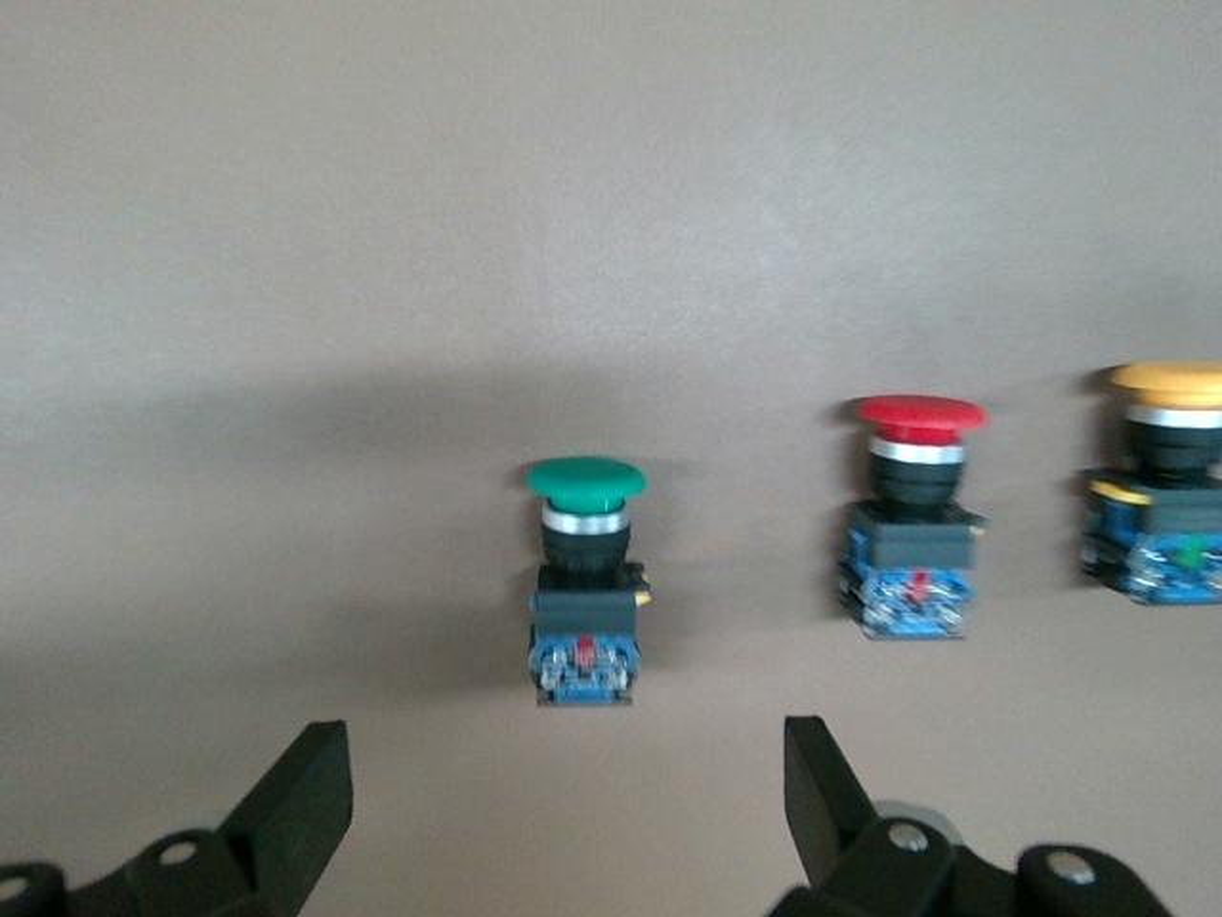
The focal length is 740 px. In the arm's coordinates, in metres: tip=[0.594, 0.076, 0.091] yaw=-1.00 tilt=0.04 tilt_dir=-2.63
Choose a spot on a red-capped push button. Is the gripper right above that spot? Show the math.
Red-capped push button: at (919, 516)
Going straight down, the gripper lands at: (579, 615)
Gap right in the picture ≈ 0.109 m
Gap up in the picture ≈ 0.029 m
Picture right, in the arm's axes = (cos(yaw), sin(yaw)) = (cos(-1.00), sin(-1.00)) = (0.540, -0.841)
Picture up, in the arm's axes = (-sin(yaw), cos(yaw)) = (0.841, 0.540)
Move = gap right × picture right + gap up × picture up = 0.109 × (0.540, -0.841) + 0.029 × (0.841, 0.540) = (0.083, -0.076) m
New position = tip + move = (0.594, 0.076) + (0.083, -0.076) = (0.677, 0.000) m
Distance to move = √(0.083² + (-0.076)²) = 0.113 m
Lined up (within 0.02 m)? 0.113 ≥ 0.02, so no
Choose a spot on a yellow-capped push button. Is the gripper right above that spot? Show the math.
Yellow-capped push button: at (1167, 480)
Going straight down, the gripper lands at: (579, 615)
Gap right in the picture ≈ 0.191 m
Gap up in the picture ≈ 0.039 m
Picture right, in the arm's axes = (cos(yaw), sin(yaw)) = (cos(-1.00), sin(-1.00)) = (0.540, -0.841)
Picture up, in the arm's axes = (-sin(yaw), cos(yaw)) = (0.841, 0.540)
Move = gap right × picture right + gap up × picture up = 0.191 × (0.540, -0.841) + 0.039 × (0.841, 0.540) = (0.136, -0.140) m
New position = tip + move = (0.594, 0.076) + (0.136, -0.140) = (0.730, -0.064) m
Distance to move = √(0.136² + (-0.140)²) = 0.195 m
Lined up (within 0.02 m)? 0.195 ≥ 0.02, so no
